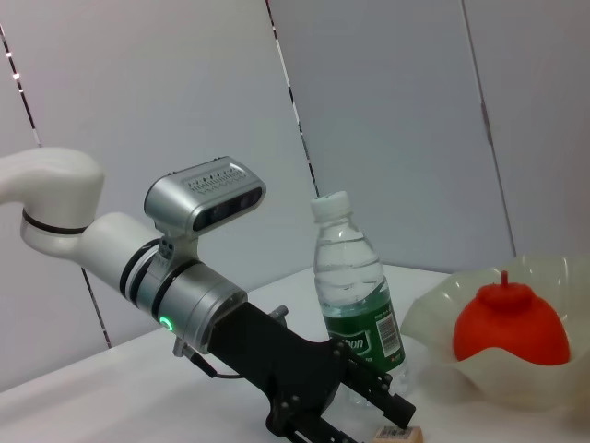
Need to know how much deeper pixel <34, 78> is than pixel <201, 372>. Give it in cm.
around 14.3 cm
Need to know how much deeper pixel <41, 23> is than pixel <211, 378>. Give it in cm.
around 17.1 cm
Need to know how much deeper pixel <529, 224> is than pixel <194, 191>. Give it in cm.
around 21.4 cm
